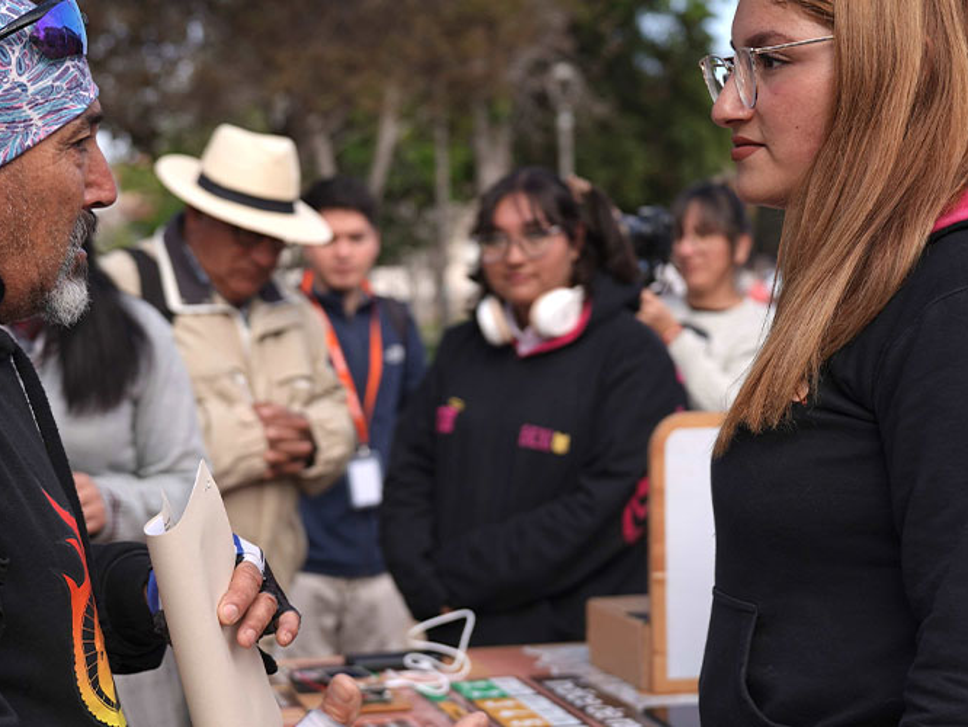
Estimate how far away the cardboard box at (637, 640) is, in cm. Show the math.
Opposite edges: (589, 601), (695, 692)
Physical size ≈ 29.3 cm
Apparent size = √((695 - 589)² + (692 - 601)²) = 140 px
Focal length ≈ 1350 px
Distance = focal length · physical size / apparent size = 1350 · 29.3 / 140 = 282.5 cm
